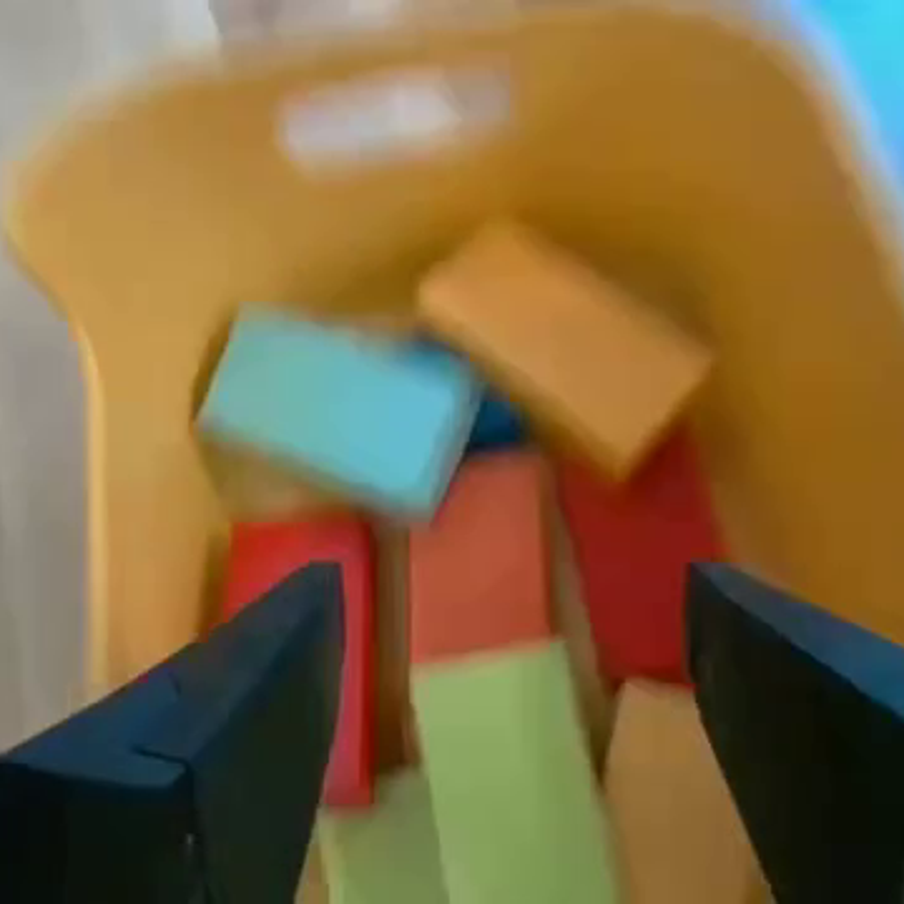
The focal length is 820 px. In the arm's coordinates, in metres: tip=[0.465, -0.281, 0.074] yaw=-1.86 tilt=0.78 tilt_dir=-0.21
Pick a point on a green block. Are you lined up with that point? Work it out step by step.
Green block: pixel (521, 827)
Where the gripper would land, going straight down: (522, 651)
Offset right in the image ≈ -0.001 m
Offset up in the image ≈ -0.028 m
Image right, in the arm's axes = (cos(yaw), sin(yaw)) = (cos(-1.86), sin(-1.86)) = (-0.285, -0.958)
Image up, in the arm's axes = (-sin(yaw), cos(yaw)) = (0.958, -0.285)
Move = offset right × image right + offset up × image up = -0.001 × (-0.285, -0.958) + (-0.028) × (0.958, -0.285) = (-0.027, 0.009) m
Target = tip + move = (0.465, -0.281) + (-0.027, 0.009) = (0.438, -0.272) m
Distance to move = √((-0.027)² + 0.009²) = 0.028 m
Lined up (within 0.02 m)? 0.028 ≥ 0.02, so no
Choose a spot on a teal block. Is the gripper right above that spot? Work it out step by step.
Teal block: pixel (347, 410)
Where the gripper would land, going straight down: (522, 651)
Offset right in the image ≈ -0.034 m
Offset up in the image ≈ 0.049 m
Image right, in the arm's axes = (cos(yaw), sin(yaw)) = (cos(-1.86), sin(-1.86)) = (-0.285, -0.958)
Image up, in the arm's axes = (-sin(yaw), cos(yaw)) = (0.958, -0.285)
Move = offset right × image right + offset up × image up = -0.034 × (-0.285, -0.958) + 0.049 × (0.958, -0.285) = (0.057, 0.019) m
Target = tip + move = (0.465, -0.281) + (0.057, 0.019) = (0.522, -0.262) m
Distance to move = √(0.057² + 0.019²) = 0.060 m
Lined up (within 0.02 m)? 0.060 ≥ 0.02, so no
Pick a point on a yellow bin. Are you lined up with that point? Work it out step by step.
Yellow bin: pixel (269, 179)
Where the gripper would land, going straight down: (522, 651)
Offset right in the image ≈ -0.048 m
Offset up in the image ≈ 0.091 m
Image right, in the arm's axes = (cos(yaw), sin(yaw)) = (cos(-1.86), sin(-1.86)) = (-0.285, -0.958)
Image up, in the arm's axes = (-sin(yaw), cos(yaw)) = (0.958, -0.285)
Move = offset right × image right + offset up × image up = -0.048 × (-0.285, -0.958) + 0.091 × (0.958, -0.285) = (0.101, 0.020) m
Target = tip + move = (0.465, -0.281) + (0.101, 0.020) = (0.566, -0.261) m
Distance to move = √(0.101² + 0.020²) = 0.103 m
Lined up (within 0.02 m)? 0.103 ≥ 0.02, so no
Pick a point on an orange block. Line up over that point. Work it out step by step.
Orange block: pixel (583, 355)
Where the gripper would land, going straight down: (522, 651)
Offset right in the image ≈ 0.015 m
Offset up in the image ≈ 0.059 m
Image right, in the arm's axes = (cos(yaw), sin(yaw)) = (cos(-1.86), sin(-1.86)) = (-0.285, -0.958)
Image up, in the arm's axes = (-sin(yaw), cos(yaw)) = (0.958, -0.285)
Move = offset right × image right + offset up × image up = 0.015 × (-0.285, -0.958) + 0.059 × (0.958, -0.285) = (0.052, -0.031) m
Target = tip + move = (0.465, -0.281) + (0.052, -0.031) = (0.517, -0.312) m
Distance to move = √(0.052² + (-0.031)²) = 0.061 m
Lined up to begin with (within 0.02 m)? 0.061 ≥ 0.02, so no
